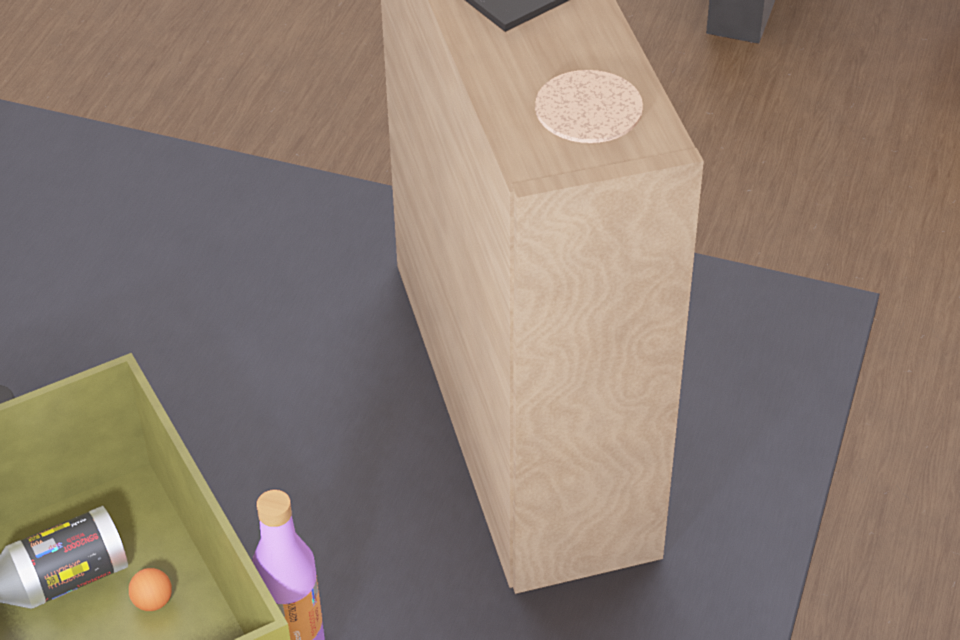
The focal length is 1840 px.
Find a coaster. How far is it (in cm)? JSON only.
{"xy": [589, 106], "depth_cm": 154.8}
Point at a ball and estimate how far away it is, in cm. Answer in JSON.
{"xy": [150, 589], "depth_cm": 183.4}
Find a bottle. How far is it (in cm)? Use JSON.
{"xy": [288, 568], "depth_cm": 170.6}
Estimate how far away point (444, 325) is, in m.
1.948
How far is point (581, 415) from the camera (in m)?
1.698
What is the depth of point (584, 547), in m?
1.851
